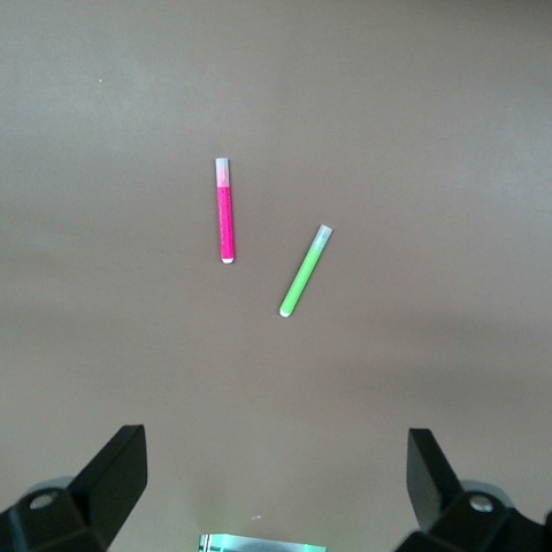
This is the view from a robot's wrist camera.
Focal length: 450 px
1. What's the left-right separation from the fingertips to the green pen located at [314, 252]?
1.9 cm right
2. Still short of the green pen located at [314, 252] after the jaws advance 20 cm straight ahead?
yes
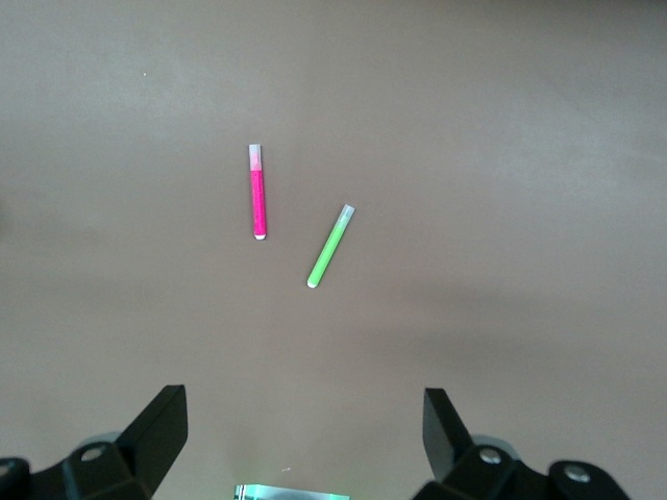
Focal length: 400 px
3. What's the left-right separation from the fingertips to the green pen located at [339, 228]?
1.9 cm right
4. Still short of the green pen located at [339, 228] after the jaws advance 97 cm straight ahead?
no
